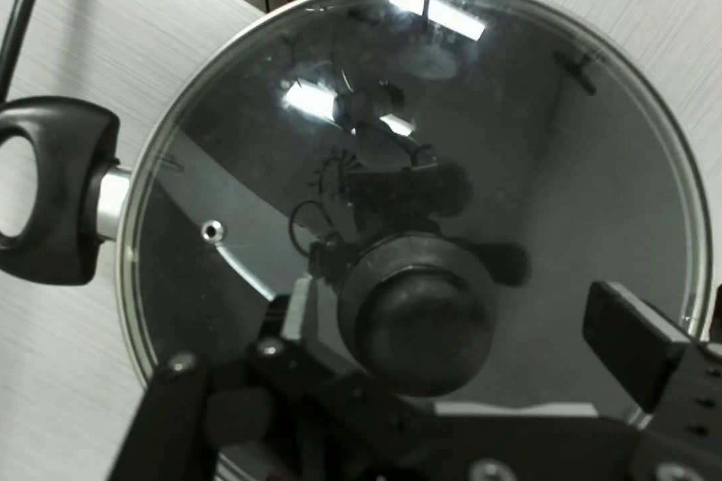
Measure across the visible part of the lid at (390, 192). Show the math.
Real size ≈ 23.1 cm
Edge pixels: (138, 170), (707, 221)
Apparent size = √((707 − 138)² + (221 − 170)²) = 571 px
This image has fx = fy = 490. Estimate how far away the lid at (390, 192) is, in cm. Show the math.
Distance from the camera = focal length × real size / apparent size = 490 × 23.1 / 571 = 19.8 cm
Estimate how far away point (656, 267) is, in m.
0.198
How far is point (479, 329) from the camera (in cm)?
16.4
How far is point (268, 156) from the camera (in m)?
0.194
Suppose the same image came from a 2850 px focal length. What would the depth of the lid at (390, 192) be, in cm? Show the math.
Distance from the camera = focal length × real size / apparent size = 2850 × 23.1 / 571 = 115.3 cm
